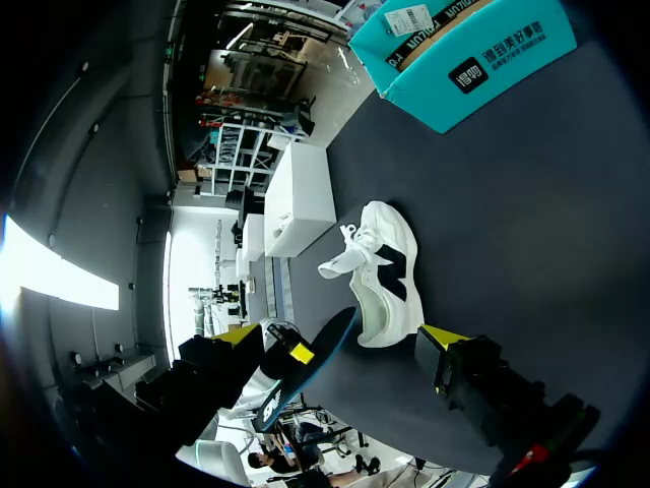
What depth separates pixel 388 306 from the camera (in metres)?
0.338

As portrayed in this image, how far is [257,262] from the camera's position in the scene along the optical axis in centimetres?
185.6

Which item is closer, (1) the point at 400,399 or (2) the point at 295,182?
(1) the point at 400,399

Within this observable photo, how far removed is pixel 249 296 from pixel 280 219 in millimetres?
1833

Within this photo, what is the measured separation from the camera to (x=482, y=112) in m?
0.246

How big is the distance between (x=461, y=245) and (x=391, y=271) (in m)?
0.130

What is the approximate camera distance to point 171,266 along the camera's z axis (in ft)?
12.054

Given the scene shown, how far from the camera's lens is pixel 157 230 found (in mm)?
3565

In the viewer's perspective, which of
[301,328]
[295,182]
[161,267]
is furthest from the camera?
[161,267]

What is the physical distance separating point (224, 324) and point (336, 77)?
490.2 centimetres

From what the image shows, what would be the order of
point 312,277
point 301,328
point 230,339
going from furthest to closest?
point 301,328 → point 312,277 → point 230,339

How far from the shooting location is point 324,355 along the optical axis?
0.282 meters

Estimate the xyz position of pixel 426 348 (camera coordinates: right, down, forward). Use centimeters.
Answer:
(4.1, 4.7, 9.0)

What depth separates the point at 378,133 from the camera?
1.589 feet

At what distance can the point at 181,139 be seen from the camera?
236.7cm

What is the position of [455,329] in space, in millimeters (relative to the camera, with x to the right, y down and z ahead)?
(193, 134, 304)

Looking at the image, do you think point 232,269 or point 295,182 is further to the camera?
point 232,269

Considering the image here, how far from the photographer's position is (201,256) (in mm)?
4037

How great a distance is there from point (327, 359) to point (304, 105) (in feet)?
12.945

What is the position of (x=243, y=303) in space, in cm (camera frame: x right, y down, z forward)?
(-178.5, 97.4, 354.9)

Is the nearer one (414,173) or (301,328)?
(414,173)

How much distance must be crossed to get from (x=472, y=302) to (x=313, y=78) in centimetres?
451.8

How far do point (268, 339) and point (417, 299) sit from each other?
1.100 feet
